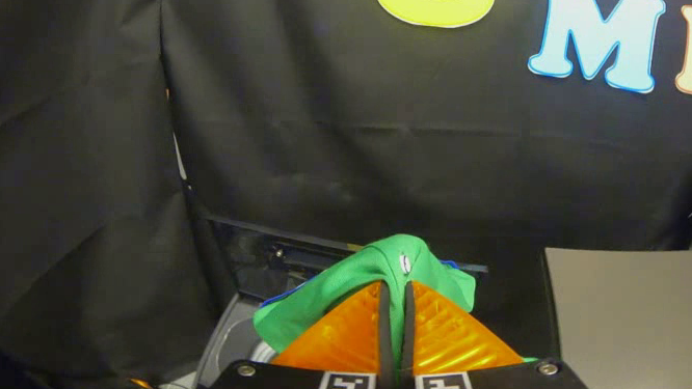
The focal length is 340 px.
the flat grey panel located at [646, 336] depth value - 24.1 cm.
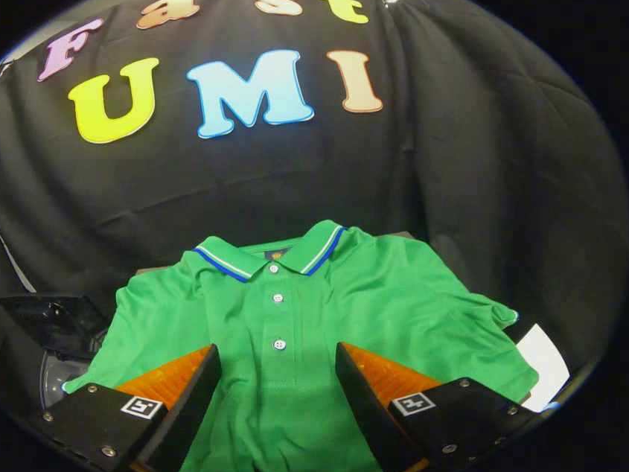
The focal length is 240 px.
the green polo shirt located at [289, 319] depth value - 19.1 cm.
